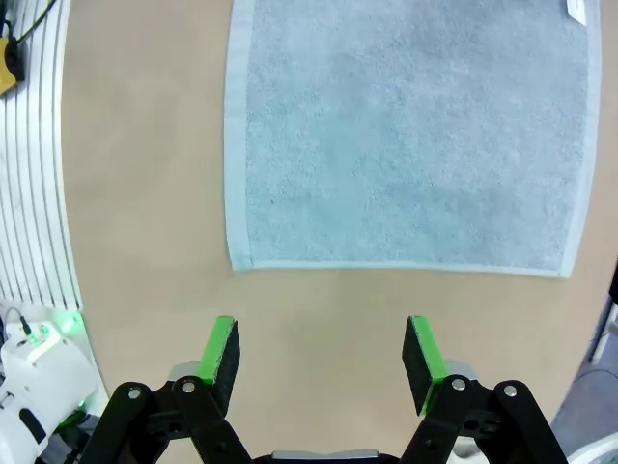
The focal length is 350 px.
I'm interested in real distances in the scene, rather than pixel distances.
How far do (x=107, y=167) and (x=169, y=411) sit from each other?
25.6 cm

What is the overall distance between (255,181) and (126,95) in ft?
0.46

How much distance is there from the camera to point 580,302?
0.31m

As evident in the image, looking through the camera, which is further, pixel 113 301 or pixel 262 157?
pixel 113 301

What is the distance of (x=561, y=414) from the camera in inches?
60.46

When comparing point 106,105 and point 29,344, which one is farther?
point 29,344

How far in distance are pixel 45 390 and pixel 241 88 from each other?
510mm

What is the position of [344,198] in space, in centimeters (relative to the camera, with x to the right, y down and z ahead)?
(2.7, -3.3, 27.8)

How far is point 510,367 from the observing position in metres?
0.33

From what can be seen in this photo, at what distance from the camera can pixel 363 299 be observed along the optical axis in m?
0.30

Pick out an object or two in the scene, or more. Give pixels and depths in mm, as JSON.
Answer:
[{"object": "towel", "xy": [409, 135], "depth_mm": 262}]

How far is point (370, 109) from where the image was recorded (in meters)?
0.26

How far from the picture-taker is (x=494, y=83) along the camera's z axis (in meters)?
0.24

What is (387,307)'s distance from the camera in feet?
1.00

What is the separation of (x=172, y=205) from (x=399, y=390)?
11.27 inches

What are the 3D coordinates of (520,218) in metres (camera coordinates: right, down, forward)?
(0.192, -0.019, 0.280)

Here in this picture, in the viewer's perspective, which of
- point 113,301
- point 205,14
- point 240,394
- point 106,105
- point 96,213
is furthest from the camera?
point 240,394

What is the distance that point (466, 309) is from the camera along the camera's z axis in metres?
0.31
